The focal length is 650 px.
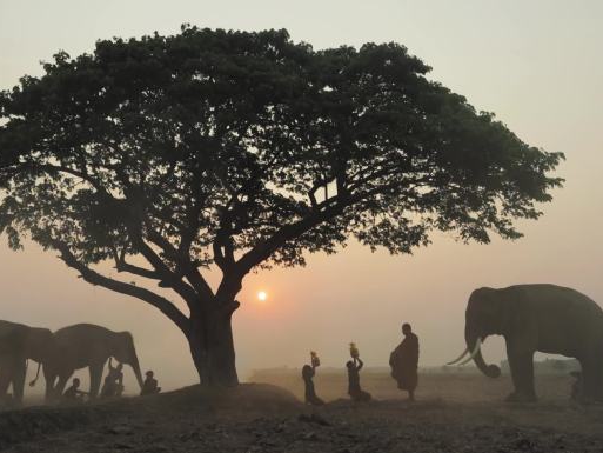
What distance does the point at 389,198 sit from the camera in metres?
22.3

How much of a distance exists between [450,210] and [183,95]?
9873 mm

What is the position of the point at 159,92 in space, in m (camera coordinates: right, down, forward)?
(-4.16, -3.92, 18.77)

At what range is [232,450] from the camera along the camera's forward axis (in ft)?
38.3

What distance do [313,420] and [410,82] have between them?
35.7 ft

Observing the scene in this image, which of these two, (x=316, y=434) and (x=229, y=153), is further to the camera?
(x=229, y=153)

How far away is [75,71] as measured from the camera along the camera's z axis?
18267 mm

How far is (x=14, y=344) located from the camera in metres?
23.1

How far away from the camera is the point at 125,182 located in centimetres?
1969

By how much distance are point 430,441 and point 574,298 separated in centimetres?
1066

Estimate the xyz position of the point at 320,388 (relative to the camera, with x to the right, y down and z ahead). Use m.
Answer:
(0.95, 8.27, 33.01)

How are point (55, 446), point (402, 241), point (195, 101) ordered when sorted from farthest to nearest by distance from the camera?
point (402, 241) → point (195, 101) → point (55, 446)

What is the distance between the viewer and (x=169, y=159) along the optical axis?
18457 mm

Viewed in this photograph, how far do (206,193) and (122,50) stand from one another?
486 centimetres

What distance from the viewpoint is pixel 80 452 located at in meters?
11.3

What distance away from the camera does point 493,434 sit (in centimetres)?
1283

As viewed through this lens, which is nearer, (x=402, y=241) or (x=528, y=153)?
(x=528, y=153)

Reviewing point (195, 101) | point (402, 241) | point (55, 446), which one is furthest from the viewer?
point (402, 241)

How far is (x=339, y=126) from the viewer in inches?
728

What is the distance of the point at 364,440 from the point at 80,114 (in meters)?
12.3

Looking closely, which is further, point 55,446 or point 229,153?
point 229,153

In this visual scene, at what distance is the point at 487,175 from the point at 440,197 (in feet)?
7.07

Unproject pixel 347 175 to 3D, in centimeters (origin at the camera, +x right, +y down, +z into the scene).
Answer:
(146, -162, 2068)
